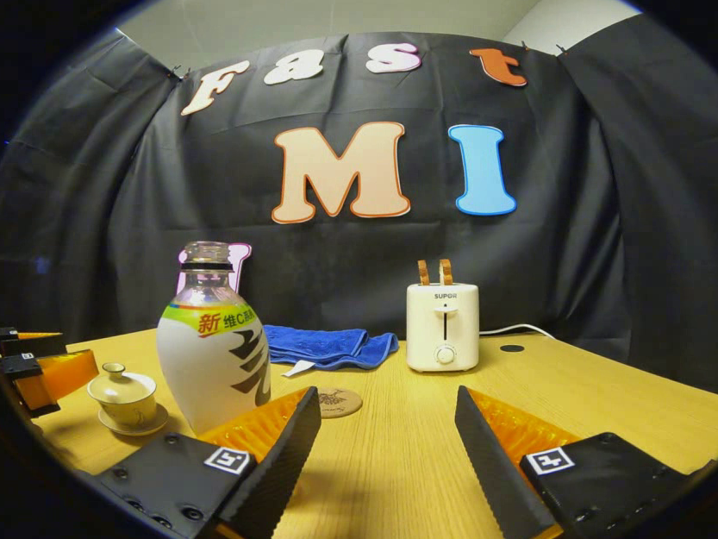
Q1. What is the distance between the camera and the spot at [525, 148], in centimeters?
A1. 58.4 cm

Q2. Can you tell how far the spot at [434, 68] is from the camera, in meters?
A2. 0.643 m

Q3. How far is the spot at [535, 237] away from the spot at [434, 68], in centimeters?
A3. 68.9 cm

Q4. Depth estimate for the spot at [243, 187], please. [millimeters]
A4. 751 mm

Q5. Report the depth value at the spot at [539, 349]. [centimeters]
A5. 46.5 cm

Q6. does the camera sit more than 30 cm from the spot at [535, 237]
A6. Yes

